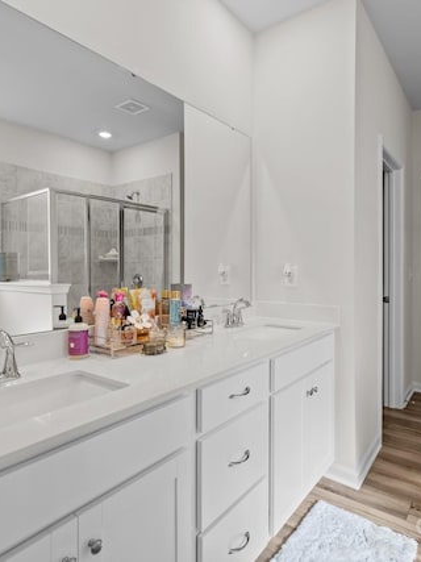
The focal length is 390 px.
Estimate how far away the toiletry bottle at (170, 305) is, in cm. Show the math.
Opposite edges: (170, 288), (169, 327)
Real span: about 18.4 cm
Span in the image = sqrt((170 - 169)^2 + (327 - 288)^2) = 39 px
Depth = focal length * real span / span in the image = 390 * 18.4 / 39 = 184.0 cm
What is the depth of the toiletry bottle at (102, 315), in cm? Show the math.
Opposite edges: (102, 290), (102, 346)
Real span: about 21.2 cm
Span in the image = 346 - 290 = 56 px
Depth = focal length * real span / span in the image = 390 * 21.2 / 56 = 147.6 cm
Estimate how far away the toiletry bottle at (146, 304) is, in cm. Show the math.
Opposite edges: (148, 288), (148, 316)
Real span: about 11.9 cm
Span in the image = 316 - 288 = 28 px
Depth = focal length * real span / span in the image = 390 * 11.9 / 28 = 165.8 cm
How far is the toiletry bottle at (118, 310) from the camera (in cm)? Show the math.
Opposite edges: (118, 292), (118, 329)
Real span: about 14.8 cm
Span in the image = 329 - 292 = 37 px
Depth = focal length * real span / span in the image = 390 * 14.8 / 37 = 156.0 cm
